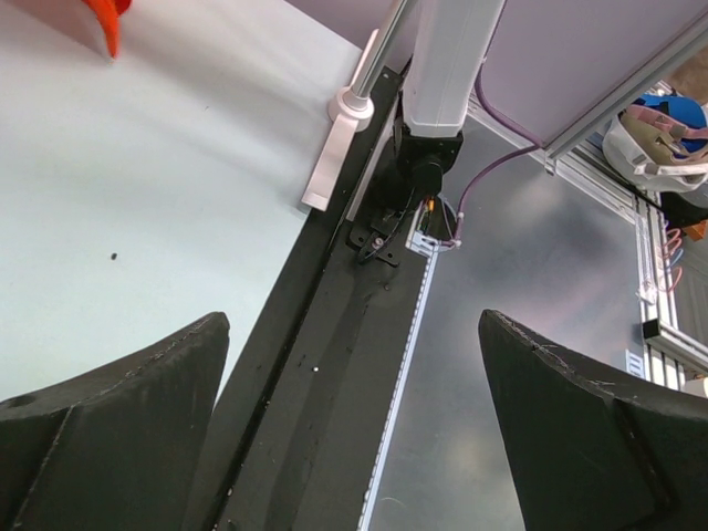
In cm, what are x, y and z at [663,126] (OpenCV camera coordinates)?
(53.6, -25.0, 75.1)

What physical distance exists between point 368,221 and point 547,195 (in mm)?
365

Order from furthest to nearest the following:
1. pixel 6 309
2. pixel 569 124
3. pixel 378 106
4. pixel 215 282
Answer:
1. pixel 569 124
2. pixel 378 106
3. pixel 215 282
4. pixel 6 309

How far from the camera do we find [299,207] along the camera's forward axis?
50.6 centimetres

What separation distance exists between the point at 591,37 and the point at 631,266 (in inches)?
14.75

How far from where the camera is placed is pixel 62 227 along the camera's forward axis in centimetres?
38.9

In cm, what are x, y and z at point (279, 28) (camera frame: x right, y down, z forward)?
(-11.5, -35.2, 62.7)

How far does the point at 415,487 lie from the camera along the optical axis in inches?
16.55

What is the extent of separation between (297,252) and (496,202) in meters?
0.338

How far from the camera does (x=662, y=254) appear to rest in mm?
794

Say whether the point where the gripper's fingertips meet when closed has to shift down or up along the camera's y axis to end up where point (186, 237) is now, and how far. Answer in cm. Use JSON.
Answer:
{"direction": "up", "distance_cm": 5.0}

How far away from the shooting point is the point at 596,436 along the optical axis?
77 millimetres

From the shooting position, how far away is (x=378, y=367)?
45.7 cm

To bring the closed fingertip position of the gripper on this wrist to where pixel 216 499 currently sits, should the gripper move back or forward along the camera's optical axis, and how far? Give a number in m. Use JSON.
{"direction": "forward", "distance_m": 0.202}

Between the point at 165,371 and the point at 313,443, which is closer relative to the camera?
the point at 165,371

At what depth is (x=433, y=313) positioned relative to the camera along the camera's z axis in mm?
518

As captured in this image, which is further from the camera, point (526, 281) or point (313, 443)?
point (526, 281)

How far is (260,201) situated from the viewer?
48.7 cm

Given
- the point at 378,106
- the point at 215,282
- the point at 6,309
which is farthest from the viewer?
the point at 378,106

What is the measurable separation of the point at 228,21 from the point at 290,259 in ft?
1.193

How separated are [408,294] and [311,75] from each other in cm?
34.4

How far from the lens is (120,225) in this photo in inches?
16.22

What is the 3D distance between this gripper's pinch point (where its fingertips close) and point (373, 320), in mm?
332

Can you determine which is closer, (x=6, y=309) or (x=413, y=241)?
(x=6, y=309)

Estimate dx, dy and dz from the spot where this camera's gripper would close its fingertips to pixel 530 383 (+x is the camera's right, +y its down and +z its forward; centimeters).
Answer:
(4.5, 1.1, -4.3)

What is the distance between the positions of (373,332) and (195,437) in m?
0.359

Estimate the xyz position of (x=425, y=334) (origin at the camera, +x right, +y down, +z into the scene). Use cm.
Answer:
(7.8, 7.6, 50.1)
